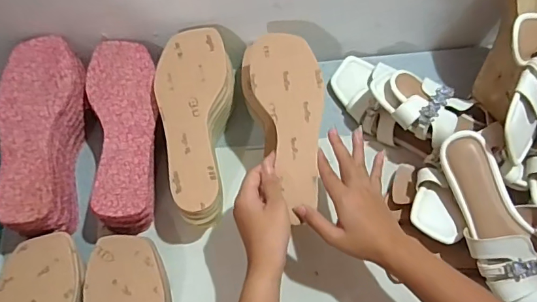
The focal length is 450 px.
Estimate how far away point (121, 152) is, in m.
0.54
